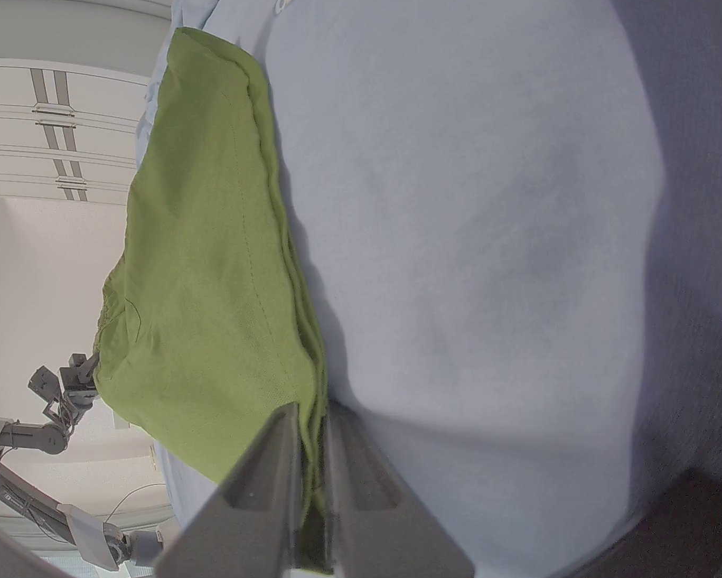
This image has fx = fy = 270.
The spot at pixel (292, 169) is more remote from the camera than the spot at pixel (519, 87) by 2.0 inches.
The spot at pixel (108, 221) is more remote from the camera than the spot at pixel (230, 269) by 66.4 inches.
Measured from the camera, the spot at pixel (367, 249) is 2.9 inches away.
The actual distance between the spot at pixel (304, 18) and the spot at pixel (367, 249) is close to 4.1 inches.
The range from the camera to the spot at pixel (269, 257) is 3.7 inches.
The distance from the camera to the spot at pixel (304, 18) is 3.2 inches.
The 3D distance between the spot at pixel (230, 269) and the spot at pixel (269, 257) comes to 1.2 inches.
